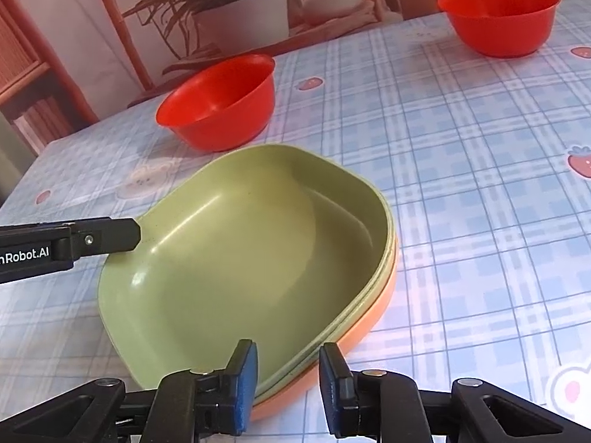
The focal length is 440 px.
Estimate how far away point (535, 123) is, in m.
0.265
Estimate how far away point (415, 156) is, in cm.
28.9
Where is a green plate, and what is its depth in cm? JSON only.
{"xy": [272, 246], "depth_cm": 22.3}
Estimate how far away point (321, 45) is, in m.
0.492
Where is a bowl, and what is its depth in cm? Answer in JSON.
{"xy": [483, 25], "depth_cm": 29.9}
